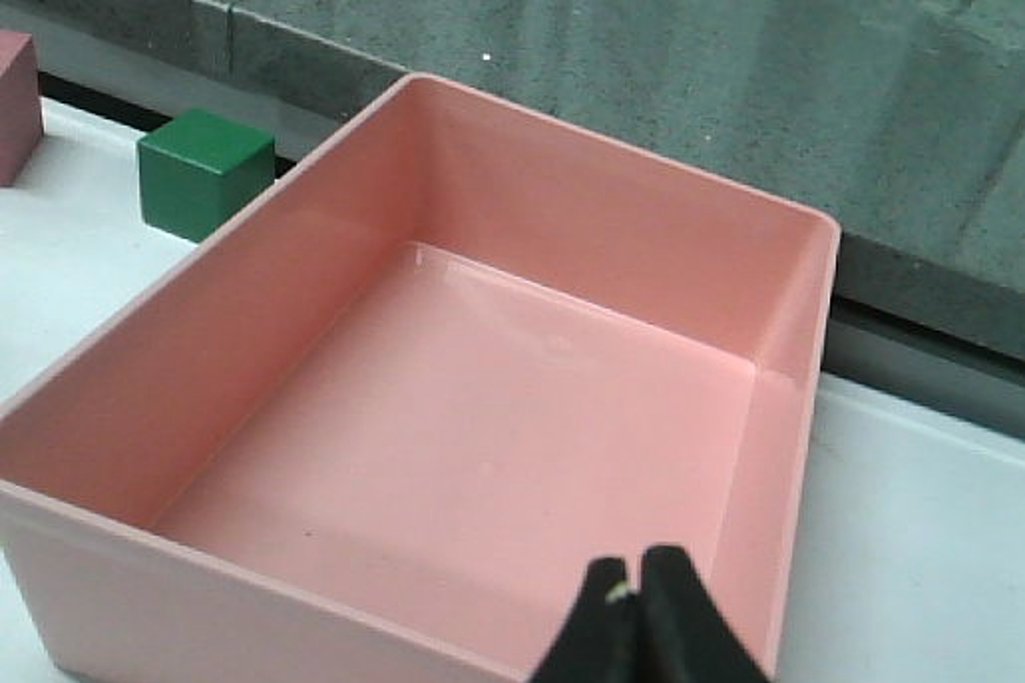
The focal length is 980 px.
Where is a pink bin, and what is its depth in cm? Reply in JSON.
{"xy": [241, 592], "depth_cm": 27.2}
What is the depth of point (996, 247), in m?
0.552
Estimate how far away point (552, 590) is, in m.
0.407
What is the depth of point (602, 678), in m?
0.084
